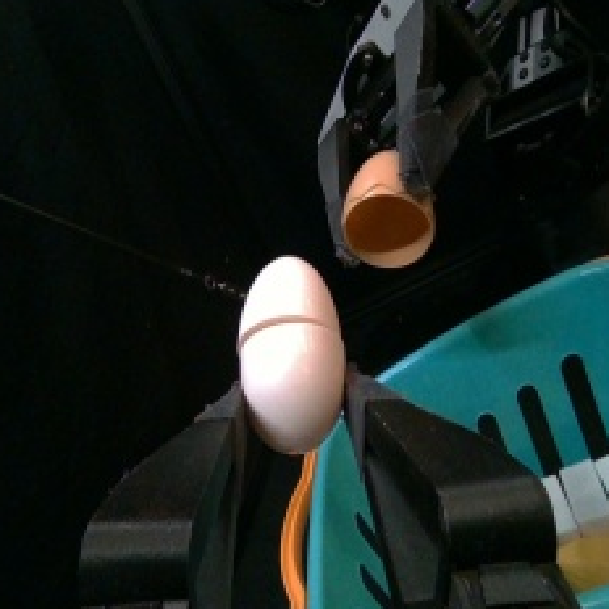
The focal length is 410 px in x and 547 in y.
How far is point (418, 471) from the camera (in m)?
0.082
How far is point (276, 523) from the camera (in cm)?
52.1
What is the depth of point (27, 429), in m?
0.423
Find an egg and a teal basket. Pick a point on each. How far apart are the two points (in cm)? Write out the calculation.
Egg: at (381, 224), depth ≈ 20.7 cm
Teal basket: at (476, 376), depth ≈ 31.6 cm
Difference in the image plane ≈ 12.1 cm
Depth difference = 31.6 - 20.7 = 10.9 cm
Straight-line distance = √(difference in the image plane² + depth difference²) = √(12.1² + 10.9²) = 16.3 cm
